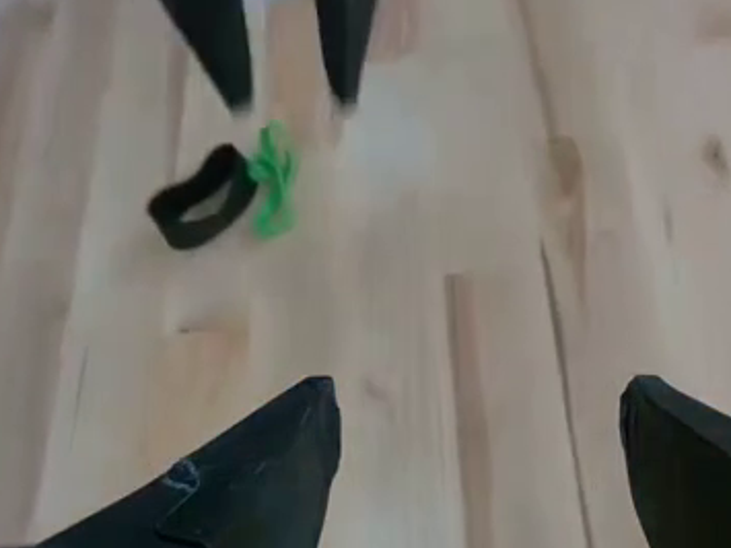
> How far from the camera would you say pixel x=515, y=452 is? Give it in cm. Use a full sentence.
Pixel x=515, y=452 appears at a camera distance of 25.2 cm.
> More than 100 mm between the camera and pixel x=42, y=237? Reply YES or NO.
YES.
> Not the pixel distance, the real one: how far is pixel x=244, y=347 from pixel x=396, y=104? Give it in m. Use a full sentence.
distance from pixel x=244, y=347 to pixel x=396, y=104 is roughly 0.141 m
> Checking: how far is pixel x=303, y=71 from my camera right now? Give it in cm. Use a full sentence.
Pixel x=303, y=71 has a depth from the camera of 36.1 cm.
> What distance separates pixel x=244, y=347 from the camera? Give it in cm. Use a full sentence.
The depth of pixel x=244, y=347 is 29.8 cm.
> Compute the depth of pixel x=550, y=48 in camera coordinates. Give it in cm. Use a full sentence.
Pixel x=550, y=48 sits 33.3 cm from the camera.
